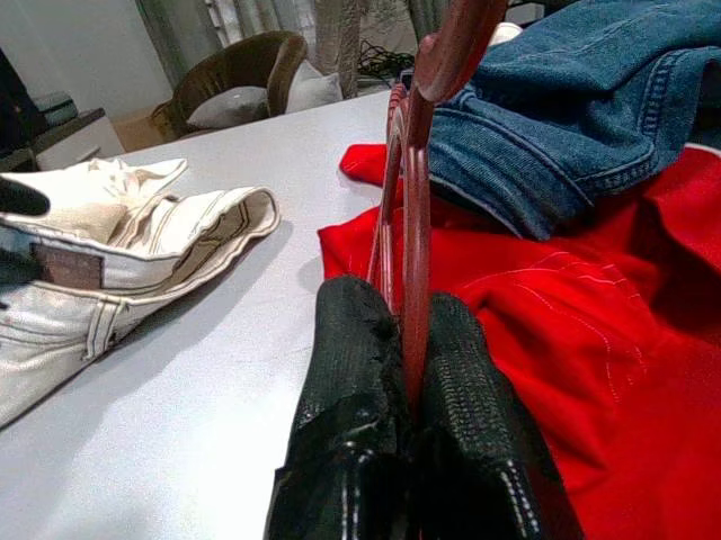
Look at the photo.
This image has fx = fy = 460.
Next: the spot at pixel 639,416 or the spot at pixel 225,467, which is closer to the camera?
the spot at pixel 639,416

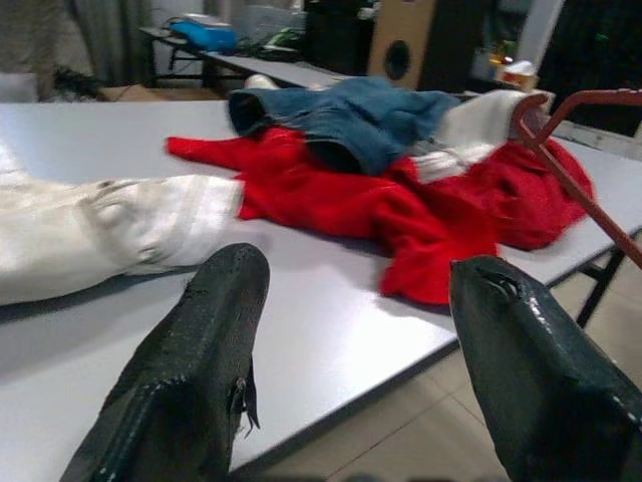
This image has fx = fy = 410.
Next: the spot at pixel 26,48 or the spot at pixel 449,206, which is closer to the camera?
the spot at pixel 449,206

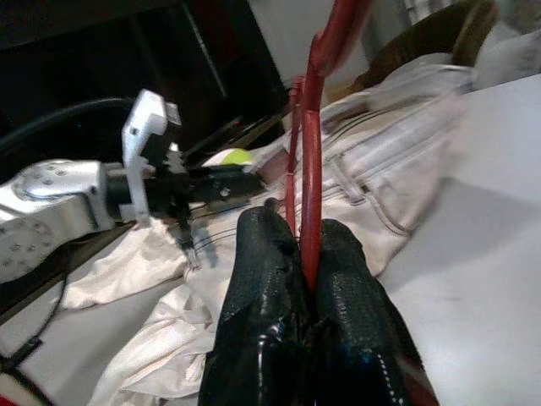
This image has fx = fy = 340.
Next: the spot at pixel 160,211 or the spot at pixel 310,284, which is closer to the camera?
the spot at pixel 310,284

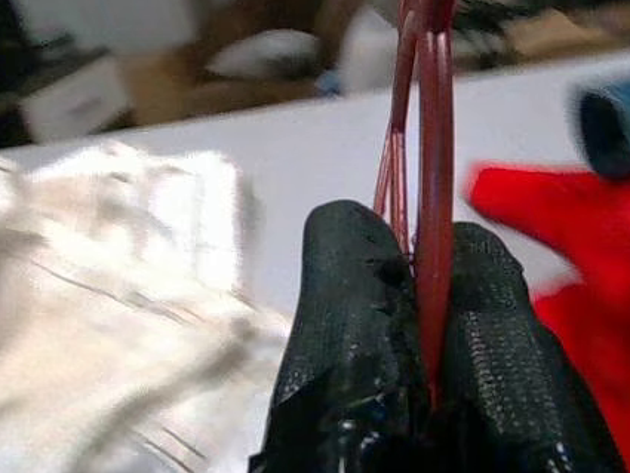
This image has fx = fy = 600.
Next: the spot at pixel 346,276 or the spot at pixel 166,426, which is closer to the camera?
the spot at pixel 346,276

